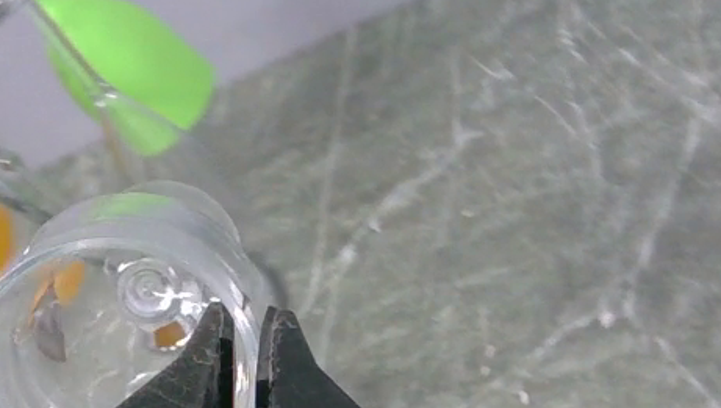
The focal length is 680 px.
The estimated depth of the spot at (563, 146) from the camera is 54.7 cm.
As far as I can tell, the spot at (460, 308) is 50.4 cm from the camera.
Looking at the spot at (163, 57) and the spot at (302, 100), the camera sits closer to the spot at (163, 57).
A string stretched from the spot at (612, 205) to the spot at (302, 100) would measure 31.9 cm.
The camera is separated from the spot at (582, 144) by 54.3 cm.
Between the spot at (71, 7) and the spot at (612, 205), the greater distance from the camera belongs to the spot at (612, 205).
The vector from the spot at (460, 308) to the spot at (163, 57) has a length of 27.2 cm.
